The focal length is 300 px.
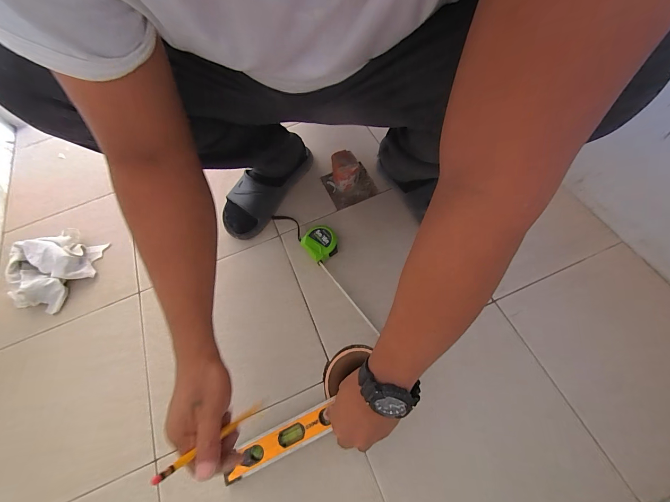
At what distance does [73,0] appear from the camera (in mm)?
196

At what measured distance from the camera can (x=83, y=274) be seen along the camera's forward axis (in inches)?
23.59

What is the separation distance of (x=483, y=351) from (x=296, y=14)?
49.3 cm

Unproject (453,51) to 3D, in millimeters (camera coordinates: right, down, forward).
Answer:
(117, -198, 295)

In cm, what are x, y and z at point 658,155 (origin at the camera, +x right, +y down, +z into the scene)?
(48.7, -14.4, 44.9)

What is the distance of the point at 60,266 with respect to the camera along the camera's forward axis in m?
0.575

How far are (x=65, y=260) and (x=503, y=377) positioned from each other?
0.813m

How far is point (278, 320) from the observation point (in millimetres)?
542

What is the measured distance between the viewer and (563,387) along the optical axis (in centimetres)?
44.4

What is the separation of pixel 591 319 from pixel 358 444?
417 millimetres

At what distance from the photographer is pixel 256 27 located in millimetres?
226

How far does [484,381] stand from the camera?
18.06 inches

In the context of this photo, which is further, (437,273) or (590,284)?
(590,284)

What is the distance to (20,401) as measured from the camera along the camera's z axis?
1.687ft

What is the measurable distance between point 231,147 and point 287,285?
0.872ft

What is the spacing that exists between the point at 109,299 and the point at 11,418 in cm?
22.9

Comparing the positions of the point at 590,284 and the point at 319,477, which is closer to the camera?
the point at 319,477

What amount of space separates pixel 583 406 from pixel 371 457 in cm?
31.4

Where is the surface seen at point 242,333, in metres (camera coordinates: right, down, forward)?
(-0.163, 0.145, 0.523)

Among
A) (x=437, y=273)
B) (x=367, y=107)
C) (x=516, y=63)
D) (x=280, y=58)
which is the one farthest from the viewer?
(x=367, y=107)

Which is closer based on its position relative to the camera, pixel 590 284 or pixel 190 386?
pixel 190 386

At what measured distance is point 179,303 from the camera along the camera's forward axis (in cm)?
33.8

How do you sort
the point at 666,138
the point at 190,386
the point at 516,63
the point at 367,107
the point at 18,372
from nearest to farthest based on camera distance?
the point at 516,63 < the point at 190,386 < the point at 367,107 < the point at 666,138 < the point at 18,372
